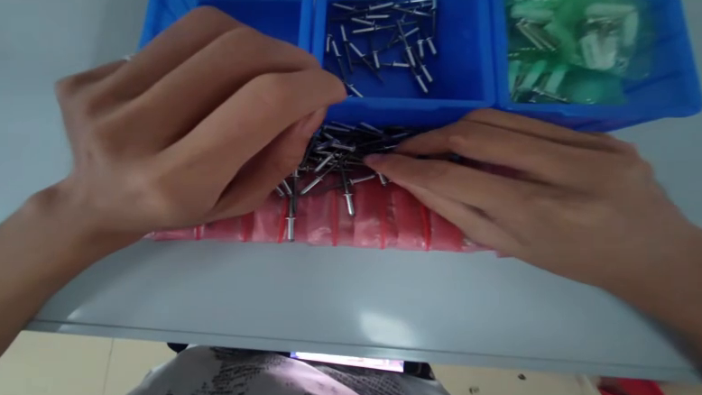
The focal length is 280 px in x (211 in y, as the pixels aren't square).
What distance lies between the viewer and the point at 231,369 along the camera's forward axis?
11.28 inches

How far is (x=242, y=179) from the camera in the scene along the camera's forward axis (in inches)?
4.22

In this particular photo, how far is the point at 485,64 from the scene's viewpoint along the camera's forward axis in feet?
0.542

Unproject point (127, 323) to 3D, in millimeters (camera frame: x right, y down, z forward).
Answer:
(-155, 118, 180)

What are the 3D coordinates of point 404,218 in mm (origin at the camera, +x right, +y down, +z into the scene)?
(30, 16, 184)

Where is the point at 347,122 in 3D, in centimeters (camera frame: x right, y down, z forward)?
(-0.3, -6.5, 18.6)

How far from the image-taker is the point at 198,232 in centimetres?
16.1

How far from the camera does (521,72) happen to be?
0.607 feet

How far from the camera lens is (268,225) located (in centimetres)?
16.5

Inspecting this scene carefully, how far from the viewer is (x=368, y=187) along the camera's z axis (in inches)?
7.36

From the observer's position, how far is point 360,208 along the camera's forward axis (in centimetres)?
18.1

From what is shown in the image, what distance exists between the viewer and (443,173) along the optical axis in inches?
5.15
